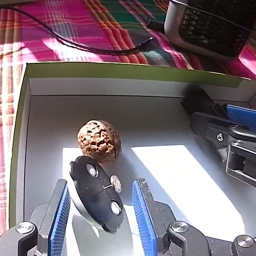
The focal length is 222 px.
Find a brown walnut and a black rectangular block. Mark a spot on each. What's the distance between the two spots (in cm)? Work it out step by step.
Brown walnut: at (100, 145), depth ~ 13.4 cm
Black rectangular block: at (195, 100), depth ~ 17.9 cm
Offset across the image ~ 9.0 cm
Depth offset = 17.9 - 13.4 = 4.5 cm
Straight-line distance = sqrt(offset across the image**2 + depth offset**2) = sqrt(9.0**2 + 4.5**2) = 10.1 cm
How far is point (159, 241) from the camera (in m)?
0.072
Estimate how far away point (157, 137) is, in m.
0.170
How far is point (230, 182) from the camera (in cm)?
15.5
